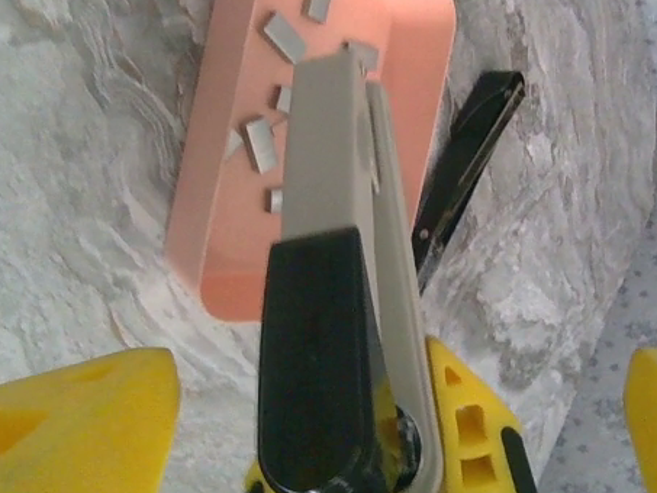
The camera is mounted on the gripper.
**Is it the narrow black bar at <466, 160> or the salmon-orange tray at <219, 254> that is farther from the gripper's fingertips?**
the narrow black bar

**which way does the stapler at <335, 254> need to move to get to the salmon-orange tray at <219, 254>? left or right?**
left

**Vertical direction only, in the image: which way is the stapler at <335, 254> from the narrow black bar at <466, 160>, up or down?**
down

